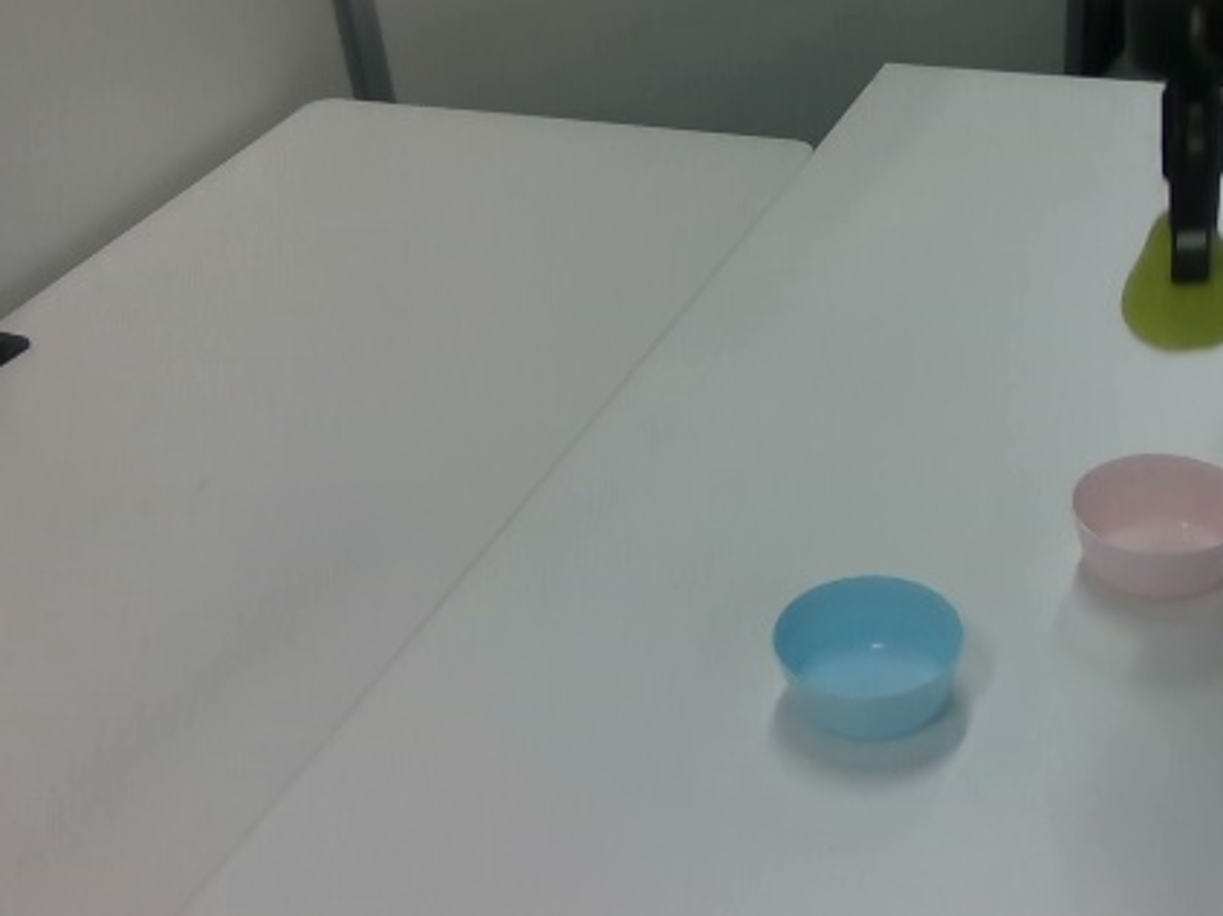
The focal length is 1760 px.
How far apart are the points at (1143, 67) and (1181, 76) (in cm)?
2.3
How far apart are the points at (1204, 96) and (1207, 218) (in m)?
0.066
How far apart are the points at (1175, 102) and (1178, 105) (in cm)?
0.3
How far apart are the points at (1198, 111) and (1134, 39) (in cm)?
5.3
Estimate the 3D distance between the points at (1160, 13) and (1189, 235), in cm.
12.9
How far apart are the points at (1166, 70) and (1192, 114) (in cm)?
2.9
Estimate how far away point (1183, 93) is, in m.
0.968
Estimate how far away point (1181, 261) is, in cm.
102.5
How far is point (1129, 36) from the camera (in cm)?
97.8
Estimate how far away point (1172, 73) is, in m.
0.964
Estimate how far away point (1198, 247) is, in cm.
101.8
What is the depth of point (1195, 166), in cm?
96.0
